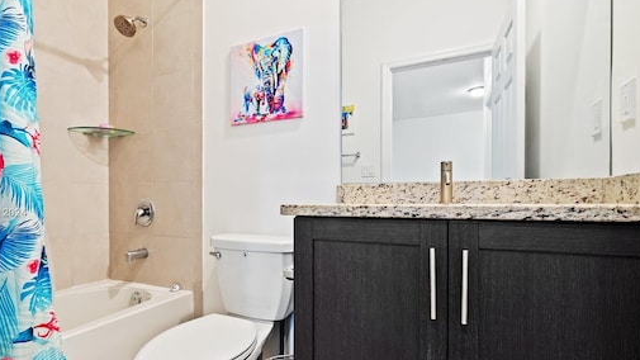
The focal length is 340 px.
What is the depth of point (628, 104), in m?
0.878
